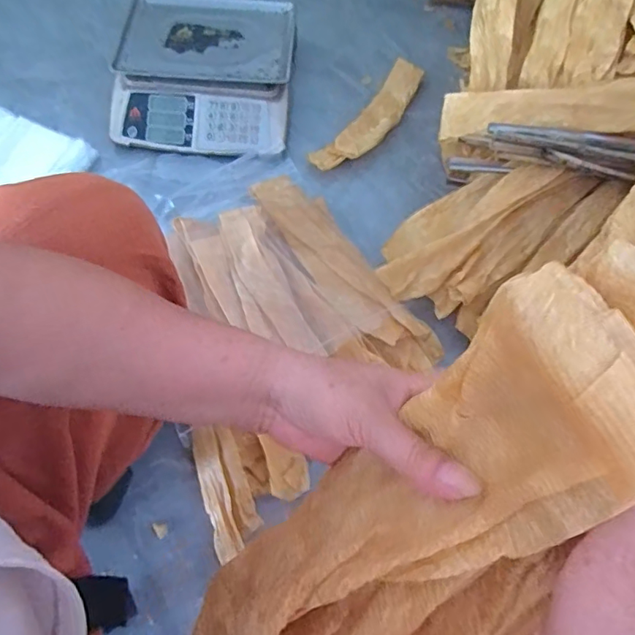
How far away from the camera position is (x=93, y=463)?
421 mm

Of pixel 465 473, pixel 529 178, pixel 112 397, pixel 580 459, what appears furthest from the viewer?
pixel 529 178

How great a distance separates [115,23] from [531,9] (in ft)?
2.908

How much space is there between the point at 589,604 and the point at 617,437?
0.081 metres

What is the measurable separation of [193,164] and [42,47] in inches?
19.81

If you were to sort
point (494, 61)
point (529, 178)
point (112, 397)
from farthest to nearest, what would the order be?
point (494, 61)
point (529, 178)
point (112, 397)

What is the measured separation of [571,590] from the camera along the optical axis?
21.5 centimetres

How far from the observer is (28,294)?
282mm

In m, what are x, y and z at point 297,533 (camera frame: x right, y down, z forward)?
(-0.013, 0.131, 0.329)

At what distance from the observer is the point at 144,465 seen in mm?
730

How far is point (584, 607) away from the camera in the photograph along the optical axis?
211 millimetres

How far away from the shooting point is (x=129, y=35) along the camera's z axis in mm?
972

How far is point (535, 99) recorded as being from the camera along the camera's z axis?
74.3cm

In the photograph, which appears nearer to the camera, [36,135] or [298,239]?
[298,239]

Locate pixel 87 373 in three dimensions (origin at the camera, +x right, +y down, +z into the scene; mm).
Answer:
(-134, 30, 291)

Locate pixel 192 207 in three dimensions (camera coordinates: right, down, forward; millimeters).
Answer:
(-211, -187, 817)

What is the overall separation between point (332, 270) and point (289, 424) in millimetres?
505

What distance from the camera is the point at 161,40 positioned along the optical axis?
0.933m

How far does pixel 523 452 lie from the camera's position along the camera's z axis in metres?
0.236

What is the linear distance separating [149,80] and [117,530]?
775 mm

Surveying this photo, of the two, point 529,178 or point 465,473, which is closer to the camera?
point 465,473

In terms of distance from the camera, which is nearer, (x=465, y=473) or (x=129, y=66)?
(x=465, y=473)

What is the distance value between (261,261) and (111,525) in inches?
16.27
